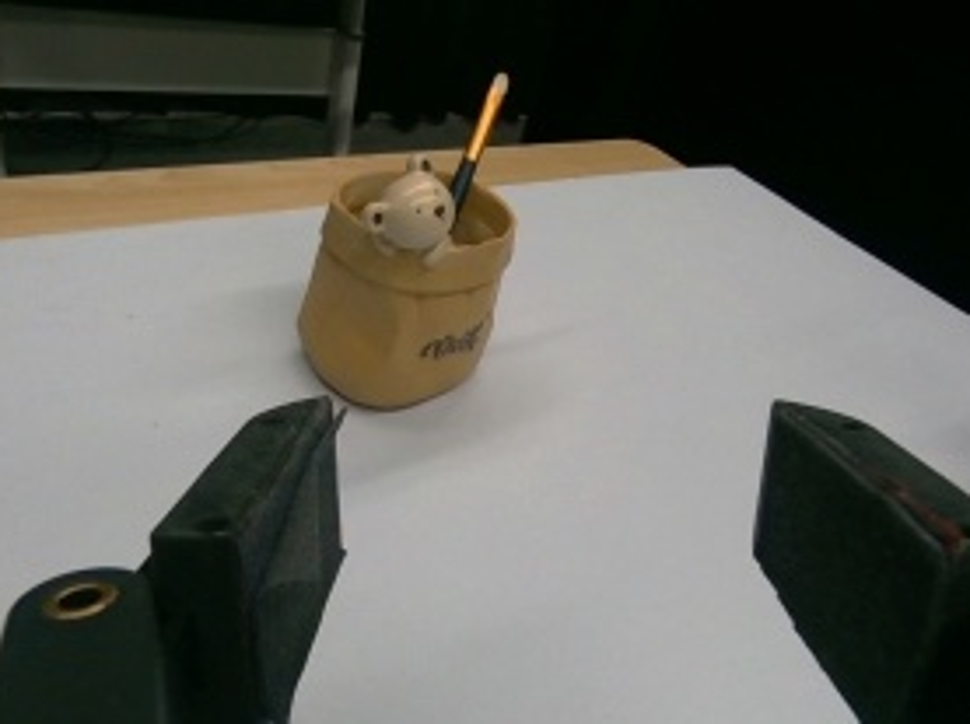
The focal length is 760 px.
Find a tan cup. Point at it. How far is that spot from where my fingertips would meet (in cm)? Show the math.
Where the fingertips would meet: pixel (541, 470), depth: about 11.4 cm
Tan cup: pixel (397, 313), depth: about 29.5 cm
Forward = object depth - fingertip depth = 29.5 - 11.4 = 18.1 cm
Right of the fingertips: about -4.0 cm
Down from the fingertips: about -4.9 cm
Straight-line distance = sqrt(forward^2 + right^2 + down^2) = sqrt(18.1^2 + (-4.0)^2 + (-4.9)^2) = 19.2 cm
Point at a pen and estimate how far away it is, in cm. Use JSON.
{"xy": [477, 138], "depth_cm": 33.3}
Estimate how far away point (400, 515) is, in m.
0.29
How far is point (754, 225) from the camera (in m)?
0.59
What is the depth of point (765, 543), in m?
0.10
